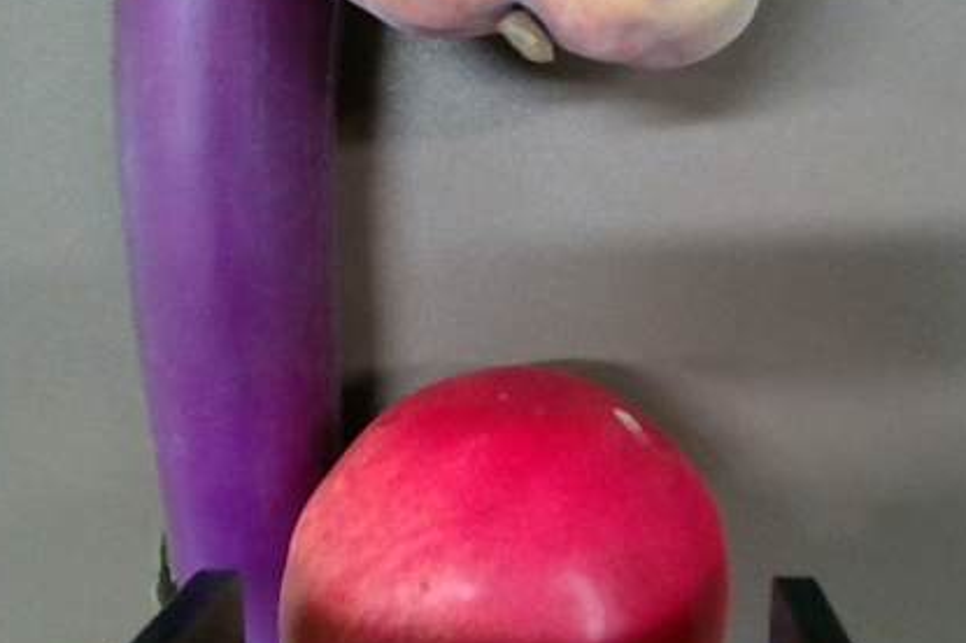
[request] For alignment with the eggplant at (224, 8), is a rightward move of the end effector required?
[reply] no
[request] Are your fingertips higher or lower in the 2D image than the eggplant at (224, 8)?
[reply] lower
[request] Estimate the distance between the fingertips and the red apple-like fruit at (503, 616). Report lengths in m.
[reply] 0.028
